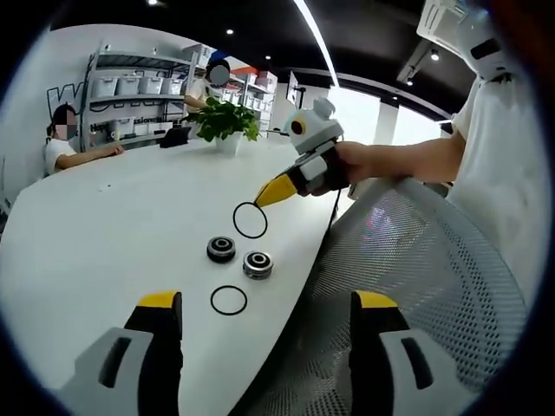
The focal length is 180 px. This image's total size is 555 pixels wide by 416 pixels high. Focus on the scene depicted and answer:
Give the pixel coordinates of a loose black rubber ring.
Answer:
[229,300]

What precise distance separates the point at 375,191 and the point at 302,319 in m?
0.268

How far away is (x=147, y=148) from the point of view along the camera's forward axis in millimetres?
899

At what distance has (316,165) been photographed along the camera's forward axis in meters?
0.217

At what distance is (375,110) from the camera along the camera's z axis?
4346 mm

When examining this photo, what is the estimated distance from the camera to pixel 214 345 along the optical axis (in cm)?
14.2

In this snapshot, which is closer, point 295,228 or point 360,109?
point 295,228

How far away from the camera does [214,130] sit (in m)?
0.840

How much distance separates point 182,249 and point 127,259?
0.095m

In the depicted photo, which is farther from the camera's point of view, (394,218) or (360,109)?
(360,109)

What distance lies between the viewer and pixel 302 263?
0.280 meters

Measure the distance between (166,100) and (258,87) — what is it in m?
2.371

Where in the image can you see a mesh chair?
(389, 250)

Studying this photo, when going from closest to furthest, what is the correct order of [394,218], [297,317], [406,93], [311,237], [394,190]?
[297,317]
[394,218]
[394,190]
[311,237]
[406,93]

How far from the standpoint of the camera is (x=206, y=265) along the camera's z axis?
24.1cm

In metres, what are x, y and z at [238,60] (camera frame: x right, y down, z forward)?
(-0.844, -3.672, 3.291)

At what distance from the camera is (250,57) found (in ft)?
11.073

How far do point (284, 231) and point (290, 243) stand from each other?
38mm

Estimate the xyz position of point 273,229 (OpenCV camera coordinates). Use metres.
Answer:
(0.000, 0.036, 0.357)
